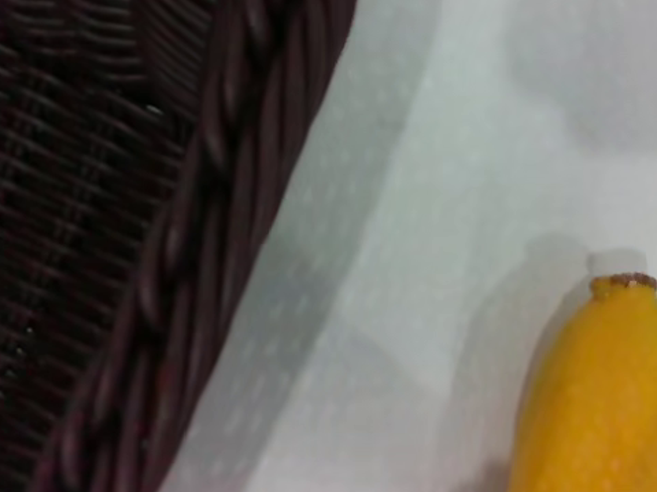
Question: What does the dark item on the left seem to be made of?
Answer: It seems to be made of woven wicker or a similar woven material.

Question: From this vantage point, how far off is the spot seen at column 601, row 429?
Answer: Approximately 184 mm.

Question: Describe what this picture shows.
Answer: A dark woven basket-like item fills the left side, and part of a smooth yellow fruit-like object with a brownish tip sits on a pale surface at the lower right.

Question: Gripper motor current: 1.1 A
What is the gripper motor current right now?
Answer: The gripper motor current is 1.1 A.

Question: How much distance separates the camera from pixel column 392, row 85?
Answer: Approximately 228 mm.

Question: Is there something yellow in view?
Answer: Yes, there is.

